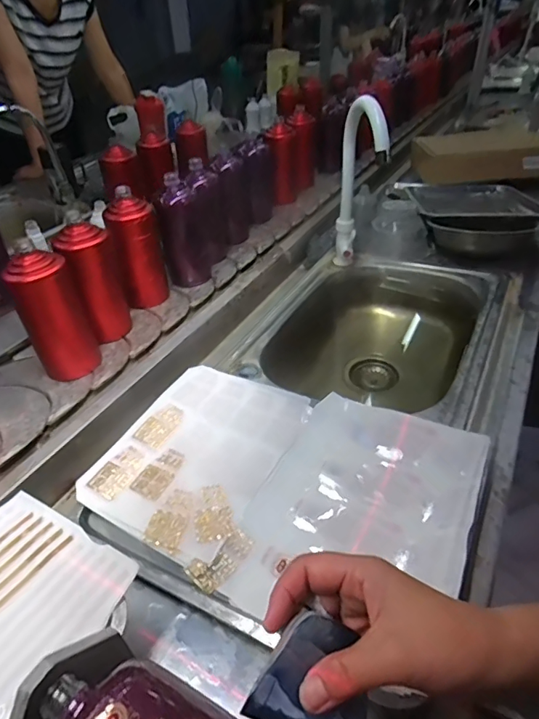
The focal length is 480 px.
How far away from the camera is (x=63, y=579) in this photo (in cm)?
39.5

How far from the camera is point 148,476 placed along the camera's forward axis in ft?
1.777

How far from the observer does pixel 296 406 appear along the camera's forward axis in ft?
2.006

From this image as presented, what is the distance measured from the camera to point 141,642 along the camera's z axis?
412 mm

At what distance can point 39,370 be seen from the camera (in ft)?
2.248

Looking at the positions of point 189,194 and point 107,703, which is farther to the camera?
point 189,194

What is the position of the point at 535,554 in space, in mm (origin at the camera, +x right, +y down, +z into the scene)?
(591, 433, 1058)

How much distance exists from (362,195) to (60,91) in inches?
48.36

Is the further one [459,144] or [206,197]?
[459,144]

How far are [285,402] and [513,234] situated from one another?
0.553 metres

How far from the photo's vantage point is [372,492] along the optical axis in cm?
50.4

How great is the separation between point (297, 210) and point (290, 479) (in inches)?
30.01

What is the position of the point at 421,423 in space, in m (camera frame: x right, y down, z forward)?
(0.175, 0.074, 0.548)

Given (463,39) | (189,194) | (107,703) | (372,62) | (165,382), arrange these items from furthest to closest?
1. (463,39)
2. (372,62)
3. (189,194)
4. (165,382)
5. (107,703)

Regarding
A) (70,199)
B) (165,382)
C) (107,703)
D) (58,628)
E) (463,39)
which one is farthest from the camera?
(463,39)

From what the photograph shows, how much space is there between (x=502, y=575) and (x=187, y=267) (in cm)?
91.1

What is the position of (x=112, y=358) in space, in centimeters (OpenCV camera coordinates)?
(-23.2, -0.2, 70.2)

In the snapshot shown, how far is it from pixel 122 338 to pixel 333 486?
1.358 ft

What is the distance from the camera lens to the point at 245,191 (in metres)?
1.025

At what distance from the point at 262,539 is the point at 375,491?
0.423 feet

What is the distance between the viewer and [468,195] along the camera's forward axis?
116.3 cm

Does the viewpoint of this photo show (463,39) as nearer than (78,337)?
No

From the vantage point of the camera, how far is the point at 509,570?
1033 millimetres
